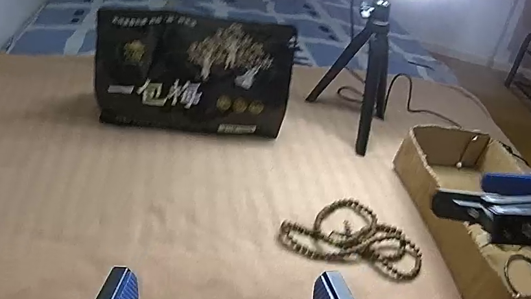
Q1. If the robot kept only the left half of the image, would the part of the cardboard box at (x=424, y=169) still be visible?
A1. no

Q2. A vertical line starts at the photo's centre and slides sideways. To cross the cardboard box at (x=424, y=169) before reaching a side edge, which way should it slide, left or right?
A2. right

